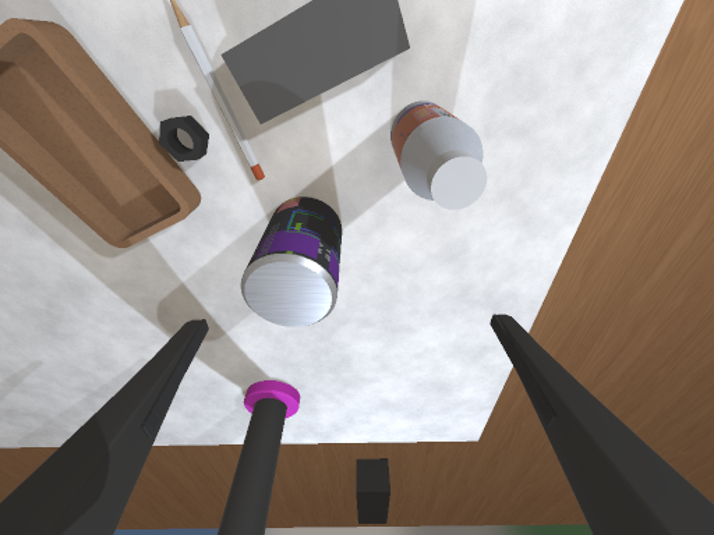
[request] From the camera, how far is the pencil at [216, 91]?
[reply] Roughly 9.2 in
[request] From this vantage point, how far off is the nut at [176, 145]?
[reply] Roughly 10.2 in
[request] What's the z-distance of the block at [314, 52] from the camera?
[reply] Roughly 8.1 in
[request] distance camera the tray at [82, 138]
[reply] Roughly 10.2 in
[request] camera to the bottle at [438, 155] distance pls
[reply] Roughly 6.6 in
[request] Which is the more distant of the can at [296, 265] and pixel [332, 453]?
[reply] Pixel [332, 453]
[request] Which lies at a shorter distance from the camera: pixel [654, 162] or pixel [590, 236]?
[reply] Pixel [654, 162]
